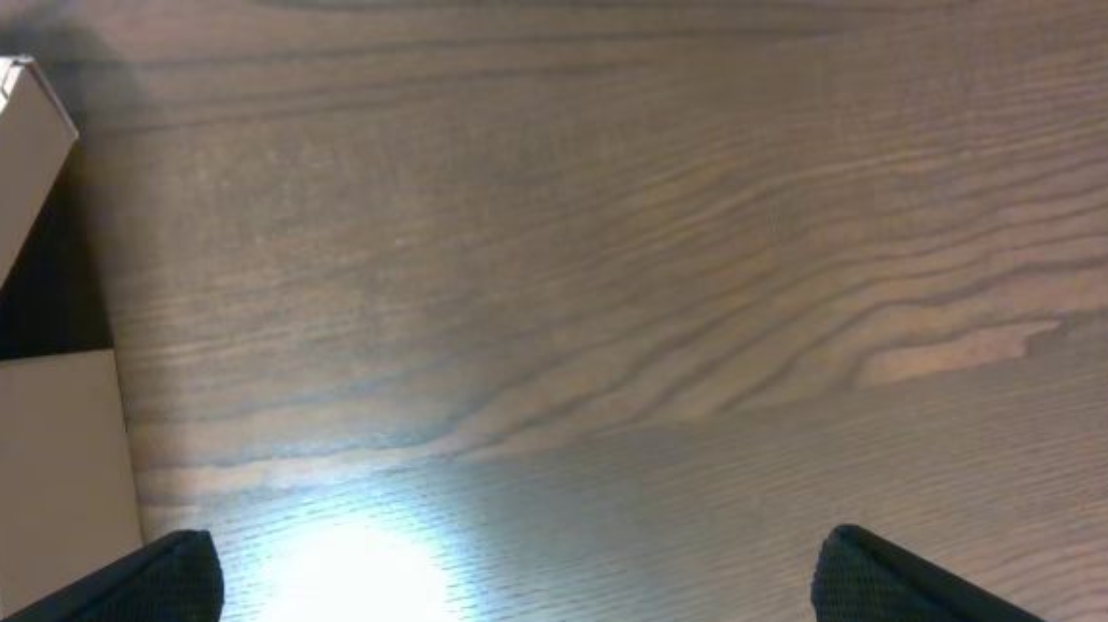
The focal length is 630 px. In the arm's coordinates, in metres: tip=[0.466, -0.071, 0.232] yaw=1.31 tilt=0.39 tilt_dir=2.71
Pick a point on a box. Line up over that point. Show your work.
Box: at (41, 528)
Where the gripper would land: (483, 390)
Gap right in the image ≈ -0.186 m
Gap up in the image ≈ -0.051 m
Image right, in the arm's axes = (cos(yaw), sin(yaw)) = (cos(1.31), sin(1.31)) = (0.258, 0.966)
Image up, in the arm's axes = (-sin(yaw), cos(yaw)) = (-0.966, 0.258)
Move = gap right × image right + gap up × image up = -0.186 × (0.258, 0.966) + (-0.051) × (-0.966, 0.258) = (0.001, -0.193) m
Goal = tip + move = (0.466, -0.071) + (0.001, -0.193) = (0.467, -0.264) m
Distance to move = √(0.001² + (-0.193)²) = 0.193 m
Lined up already (within 0.02 m)? 0.193 ≥ 0.02, so no
